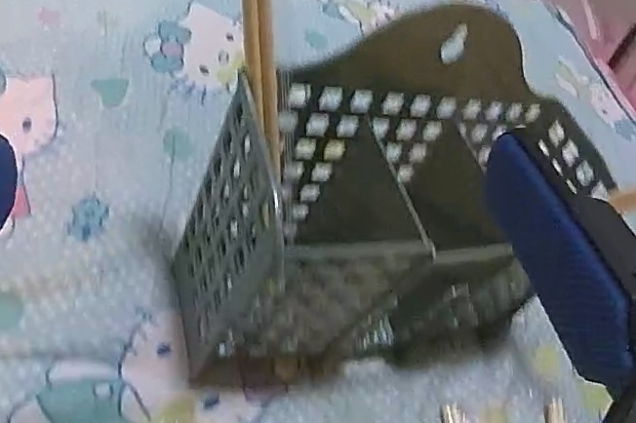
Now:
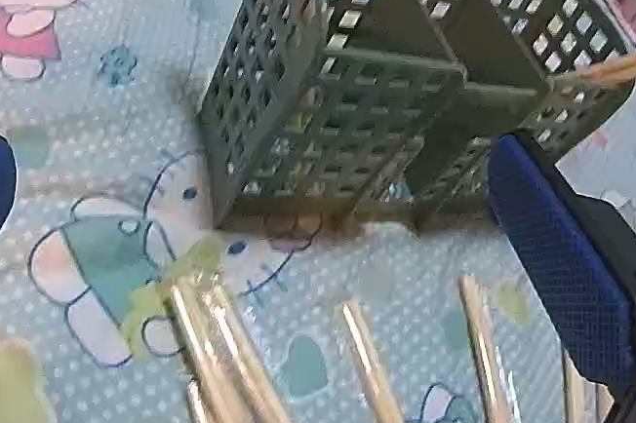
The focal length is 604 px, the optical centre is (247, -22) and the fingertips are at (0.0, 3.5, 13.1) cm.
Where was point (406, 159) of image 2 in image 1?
[382, 313]
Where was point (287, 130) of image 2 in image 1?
[256, 301]
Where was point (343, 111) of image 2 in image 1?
[310, 291]
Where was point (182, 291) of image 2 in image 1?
out of view
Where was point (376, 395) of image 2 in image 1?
out of view
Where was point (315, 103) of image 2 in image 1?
[279, 287]
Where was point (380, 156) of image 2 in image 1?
[354, 314]
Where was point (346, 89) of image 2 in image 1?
[311, 275]
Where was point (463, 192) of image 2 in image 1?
[446, 325]
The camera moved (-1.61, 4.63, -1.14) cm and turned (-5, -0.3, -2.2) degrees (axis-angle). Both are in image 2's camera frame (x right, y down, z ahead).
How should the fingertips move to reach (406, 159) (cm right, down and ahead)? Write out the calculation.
Same point in image 1: (382, 313)
Lens distortion: too large to triangulate
Depth: about 23.8 cm
Right of the camera: about 6.6 cm
Down from the camera: about 7.6 cm
From the fingertips = (right, down, depth) - fingertips = (6.6, 7.6, 23.8) - (0.0, 3.5, 13.1) = (6.6, 4.1, 10.7) cm
Is that point where the fingertips would close? no
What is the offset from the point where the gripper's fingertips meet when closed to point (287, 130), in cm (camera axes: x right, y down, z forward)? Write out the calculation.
Same point in image 1: (256, 301)
Lens distortion: too large to triangulate
Depth: about 21.0 cm
Right of the camera = (x - centre x) * depth / focal length = (287 - 247) * 21.0 / 604 = 1.4 cm
Down from the camera = (y - centre y) * depth / focal length = (130 - (-22)) * 21.0 / 604 = 5.3 cm
From the fingertips = (right, down, depth) - fingertips = (1.4, 5.3, 21.0) - (0.0, 3.5, 13.1) = (1.4, 1.8, 7.9) cm
Is that point where the fingertips would close? no
